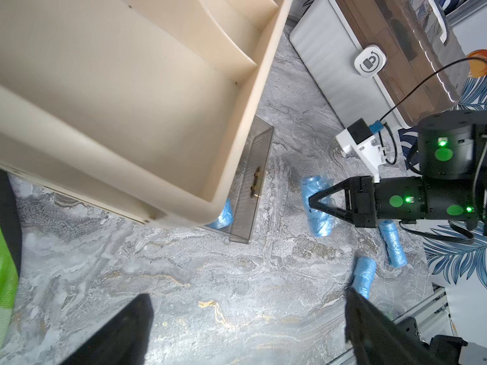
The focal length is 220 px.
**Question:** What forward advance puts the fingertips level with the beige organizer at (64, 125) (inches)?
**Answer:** around 0.5 in

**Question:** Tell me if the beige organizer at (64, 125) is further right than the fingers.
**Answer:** no

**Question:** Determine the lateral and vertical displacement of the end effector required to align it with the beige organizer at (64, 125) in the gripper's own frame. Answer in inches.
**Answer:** 2.5 in left, 2.8 in up

